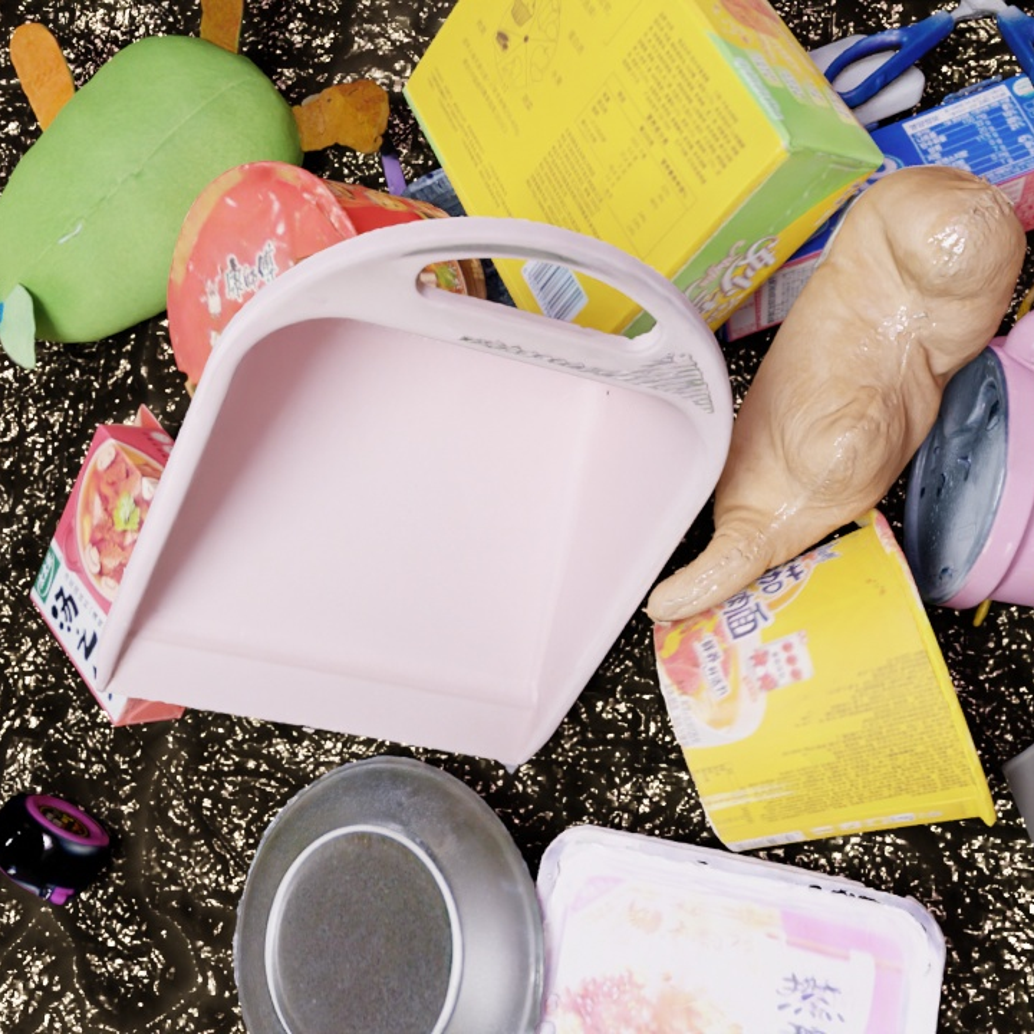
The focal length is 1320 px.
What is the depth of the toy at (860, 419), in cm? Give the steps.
Opposite edges: (942, 166), (679, 620)
Physical size: about 22.8 cm
Apparent size = sqrt((942 - 679)^2 + (620 - 166)^2) = 525 px
Depth = focal length * physical size / apparent size = 1320 * 22.8 / 525 = 57.3 cm
